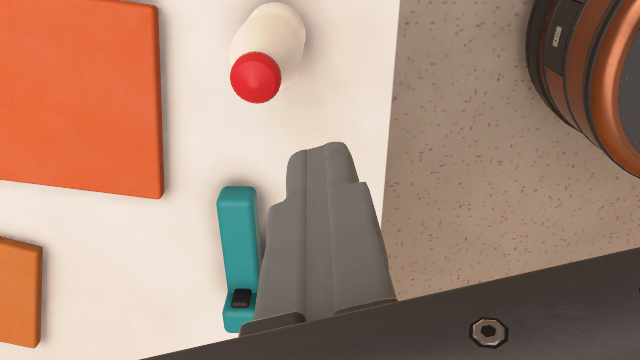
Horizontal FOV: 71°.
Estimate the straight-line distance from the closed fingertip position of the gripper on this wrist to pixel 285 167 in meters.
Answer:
0.459

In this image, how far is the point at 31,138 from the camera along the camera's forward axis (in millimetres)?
568

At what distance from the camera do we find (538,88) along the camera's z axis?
122.1cm

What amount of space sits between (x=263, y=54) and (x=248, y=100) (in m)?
0.039

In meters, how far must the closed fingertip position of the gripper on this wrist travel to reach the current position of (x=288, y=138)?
0.440

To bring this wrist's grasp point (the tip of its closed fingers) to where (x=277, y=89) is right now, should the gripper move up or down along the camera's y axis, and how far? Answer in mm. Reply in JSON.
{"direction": "up", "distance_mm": 72}

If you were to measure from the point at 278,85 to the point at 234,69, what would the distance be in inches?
1.47

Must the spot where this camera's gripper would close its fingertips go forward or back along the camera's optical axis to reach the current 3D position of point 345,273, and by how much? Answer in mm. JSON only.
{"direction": "back", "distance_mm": 61}

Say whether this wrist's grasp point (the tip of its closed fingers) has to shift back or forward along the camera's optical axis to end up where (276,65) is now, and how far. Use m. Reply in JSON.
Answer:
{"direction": "forward", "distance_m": 0.216}

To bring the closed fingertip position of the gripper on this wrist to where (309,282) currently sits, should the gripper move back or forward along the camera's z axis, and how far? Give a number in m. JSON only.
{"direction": "back", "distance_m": 0.059}

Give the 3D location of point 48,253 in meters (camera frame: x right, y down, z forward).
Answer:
(-0.413, 0.112, 0.689)

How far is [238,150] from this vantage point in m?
0.597

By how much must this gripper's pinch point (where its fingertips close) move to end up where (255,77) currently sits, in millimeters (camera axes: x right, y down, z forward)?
(-52, -78, 206)

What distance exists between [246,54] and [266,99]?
0.039 meters

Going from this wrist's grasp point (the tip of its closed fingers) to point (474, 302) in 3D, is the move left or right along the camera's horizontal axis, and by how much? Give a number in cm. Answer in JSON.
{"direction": "right", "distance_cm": 1.9}

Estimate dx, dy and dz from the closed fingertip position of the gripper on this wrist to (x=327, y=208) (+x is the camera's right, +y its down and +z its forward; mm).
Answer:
(0, 10, -38)

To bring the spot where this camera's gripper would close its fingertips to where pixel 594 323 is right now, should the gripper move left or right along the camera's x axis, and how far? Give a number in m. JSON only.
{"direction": "right", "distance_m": 0.031}

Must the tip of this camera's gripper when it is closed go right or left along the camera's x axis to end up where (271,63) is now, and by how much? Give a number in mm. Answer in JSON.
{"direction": "left", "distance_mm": 40}

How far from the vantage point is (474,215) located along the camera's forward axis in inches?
62.22

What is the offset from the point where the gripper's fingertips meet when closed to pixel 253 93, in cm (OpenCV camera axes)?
(-5.5, -6.7, 21.4)
